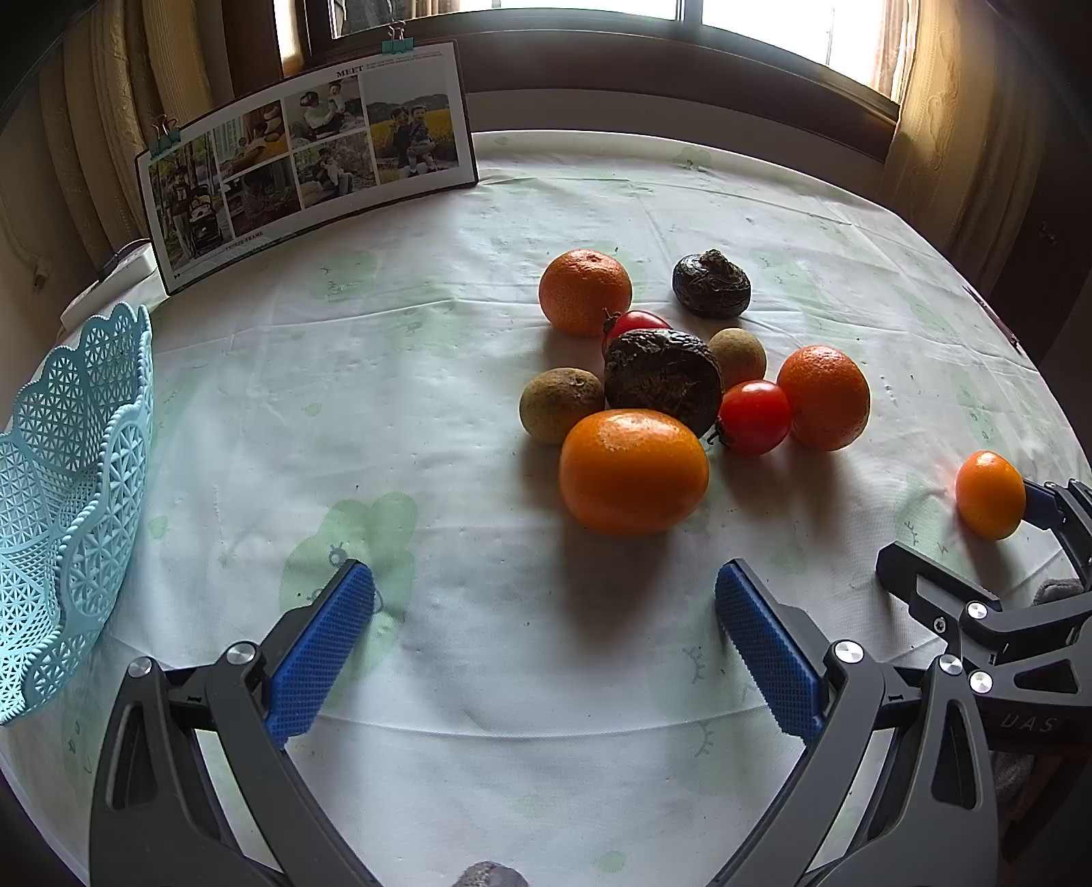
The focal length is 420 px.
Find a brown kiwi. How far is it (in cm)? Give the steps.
Location: (561, 404)
Opposite edges: (525, 429), (592, 374)
Span in pixels = √((592 − 525)² + (429 − 374)²) = 87 px
Physical span ≈ 2.8 cm
Depth = focal length × physical span / span in pixels = 420 × 2.8 / 87 = 13.5 cm
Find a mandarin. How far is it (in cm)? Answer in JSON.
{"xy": [585, 290], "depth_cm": 15.4}
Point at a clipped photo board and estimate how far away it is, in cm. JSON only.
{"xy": [307, 160], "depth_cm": 23.4}
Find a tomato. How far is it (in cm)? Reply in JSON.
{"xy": [754, 416], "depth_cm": 12.5}
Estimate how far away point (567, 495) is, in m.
0.108
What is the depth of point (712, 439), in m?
0.141
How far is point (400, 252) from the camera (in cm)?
22.5
